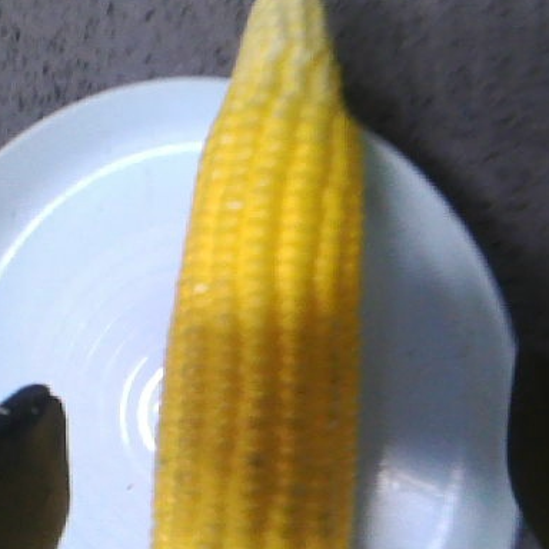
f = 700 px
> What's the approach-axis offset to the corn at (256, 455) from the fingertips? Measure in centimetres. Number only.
2.2
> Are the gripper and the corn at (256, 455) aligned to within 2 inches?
yes
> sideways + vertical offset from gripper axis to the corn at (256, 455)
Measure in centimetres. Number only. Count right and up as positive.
[-0.8, -2.2]
